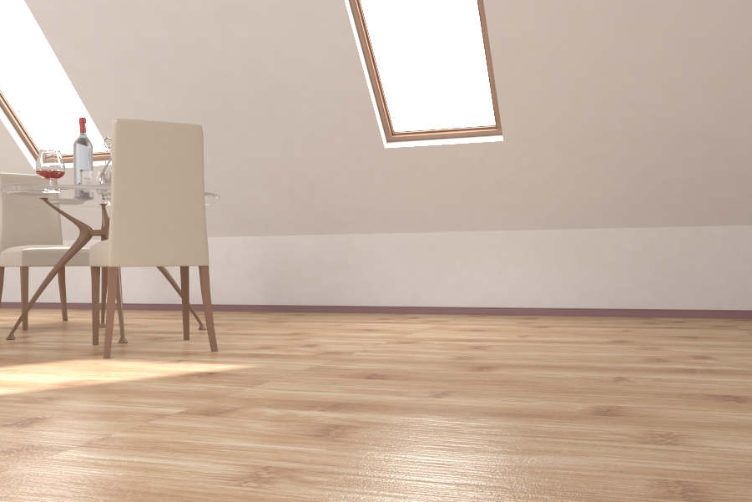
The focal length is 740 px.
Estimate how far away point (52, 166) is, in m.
3.575
